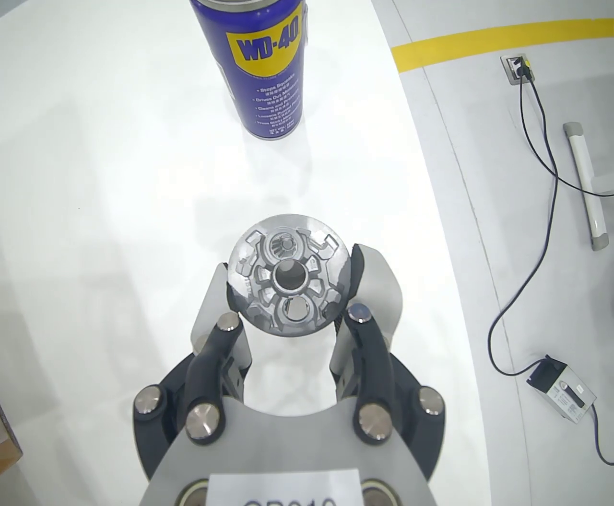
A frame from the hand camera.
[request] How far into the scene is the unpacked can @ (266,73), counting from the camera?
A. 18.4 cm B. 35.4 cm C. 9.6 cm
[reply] C
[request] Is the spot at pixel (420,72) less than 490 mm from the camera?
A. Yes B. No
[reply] B
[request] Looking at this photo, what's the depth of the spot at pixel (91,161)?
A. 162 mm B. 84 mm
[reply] A
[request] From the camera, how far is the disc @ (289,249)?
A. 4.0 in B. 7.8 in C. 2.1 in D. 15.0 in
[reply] A
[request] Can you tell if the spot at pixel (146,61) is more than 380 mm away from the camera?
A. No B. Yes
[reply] A
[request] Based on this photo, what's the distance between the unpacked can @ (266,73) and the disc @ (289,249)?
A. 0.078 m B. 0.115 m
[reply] A
